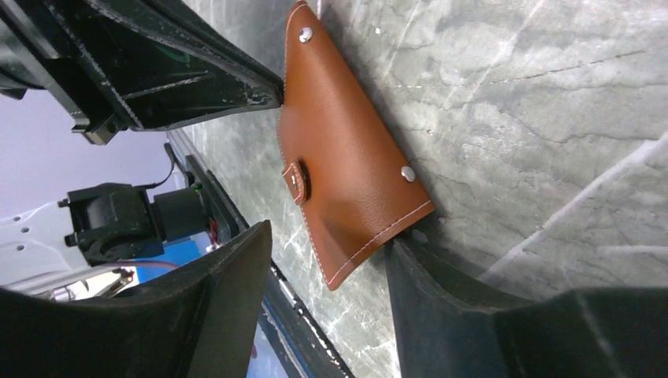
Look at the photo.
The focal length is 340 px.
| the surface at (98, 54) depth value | 0.16 m |
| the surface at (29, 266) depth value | 0.34 m |
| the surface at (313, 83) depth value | 0.14 m |
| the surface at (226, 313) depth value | 0.09 m |
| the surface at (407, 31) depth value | 0.12 m |
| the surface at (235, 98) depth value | 0.18 m |
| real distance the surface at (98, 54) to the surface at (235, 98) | 0.06 m |
